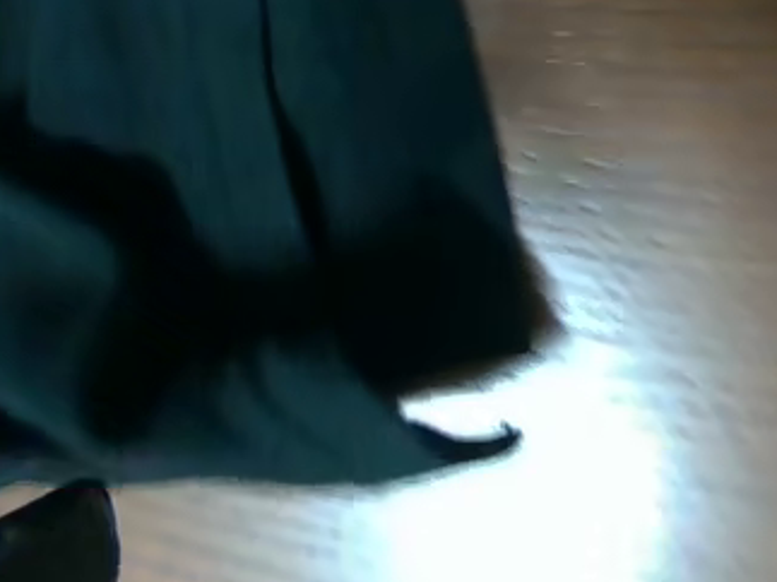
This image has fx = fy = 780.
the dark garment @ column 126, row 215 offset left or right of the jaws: Left 72 mm
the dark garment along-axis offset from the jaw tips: 68 mm
